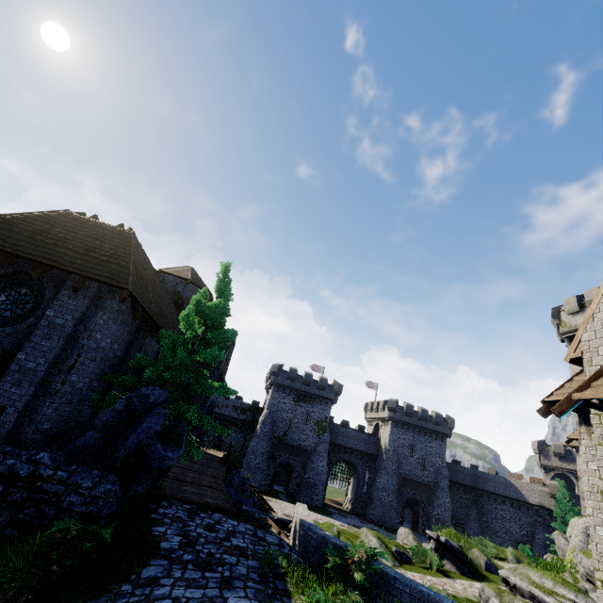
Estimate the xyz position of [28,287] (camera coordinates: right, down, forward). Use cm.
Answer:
(-961, -48, 1062)

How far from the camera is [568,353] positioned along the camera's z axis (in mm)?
6633

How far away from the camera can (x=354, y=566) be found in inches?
264

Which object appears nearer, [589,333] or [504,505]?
[589,333]

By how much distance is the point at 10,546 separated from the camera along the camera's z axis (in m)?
7.37

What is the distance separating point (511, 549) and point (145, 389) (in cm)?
4289

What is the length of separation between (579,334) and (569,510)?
46.2 m

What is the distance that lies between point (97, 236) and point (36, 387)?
6.13 metres

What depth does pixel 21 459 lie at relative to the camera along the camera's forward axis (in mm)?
8320

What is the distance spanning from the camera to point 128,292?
34.1ft

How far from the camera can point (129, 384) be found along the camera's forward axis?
11688 millimetres

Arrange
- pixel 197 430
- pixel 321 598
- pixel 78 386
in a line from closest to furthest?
1. pixel 321 598
2. pixel 78 386
3. pixel 197 430

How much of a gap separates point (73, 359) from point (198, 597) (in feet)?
25.3

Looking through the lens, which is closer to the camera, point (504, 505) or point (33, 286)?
point (33, 286)

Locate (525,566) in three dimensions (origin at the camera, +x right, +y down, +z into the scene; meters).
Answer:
(9.13, 10.82, 12.30)

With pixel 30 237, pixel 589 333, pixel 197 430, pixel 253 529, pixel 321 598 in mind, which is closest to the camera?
pixel 321 598

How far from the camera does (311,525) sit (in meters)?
9.39

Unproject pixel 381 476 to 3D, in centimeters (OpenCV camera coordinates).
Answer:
(1198, 2630, 4538)

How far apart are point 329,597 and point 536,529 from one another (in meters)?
53.2

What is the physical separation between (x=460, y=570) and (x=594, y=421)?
17855 millimetres

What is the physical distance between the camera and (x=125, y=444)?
29.0 feet

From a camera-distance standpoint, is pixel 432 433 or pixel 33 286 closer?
pixel 33 286

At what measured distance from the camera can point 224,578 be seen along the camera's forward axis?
6160 mm
